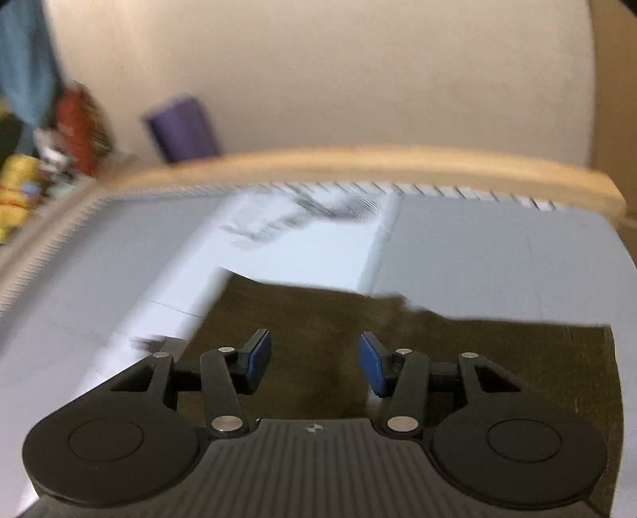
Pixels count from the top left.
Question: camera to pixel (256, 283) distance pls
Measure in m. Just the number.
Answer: 0.375

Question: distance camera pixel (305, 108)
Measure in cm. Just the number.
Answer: 81.7

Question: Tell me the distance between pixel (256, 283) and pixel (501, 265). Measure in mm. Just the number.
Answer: 301

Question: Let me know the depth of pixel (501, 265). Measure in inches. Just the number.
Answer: 11.8

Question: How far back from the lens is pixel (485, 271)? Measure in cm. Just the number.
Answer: 30.1

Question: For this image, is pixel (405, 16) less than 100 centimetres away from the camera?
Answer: yes

